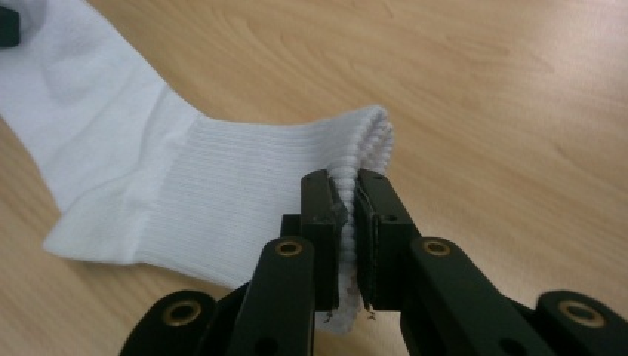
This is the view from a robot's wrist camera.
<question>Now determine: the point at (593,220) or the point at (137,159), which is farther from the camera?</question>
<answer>point at (137,159)</answer>
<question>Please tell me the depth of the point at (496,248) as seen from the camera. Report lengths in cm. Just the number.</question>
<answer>13.6</answer>
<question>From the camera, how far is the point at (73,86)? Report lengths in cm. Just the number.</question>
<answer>19.3</answer>
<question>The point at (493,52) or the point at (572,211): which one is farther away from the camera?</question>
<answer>point at (493,52)</answer>
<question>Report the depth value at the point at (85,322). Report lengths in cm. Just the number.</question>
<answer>14.0</answer>
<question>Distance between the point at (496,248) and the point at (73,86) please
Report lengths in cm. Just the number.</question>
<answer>24.5</answer>
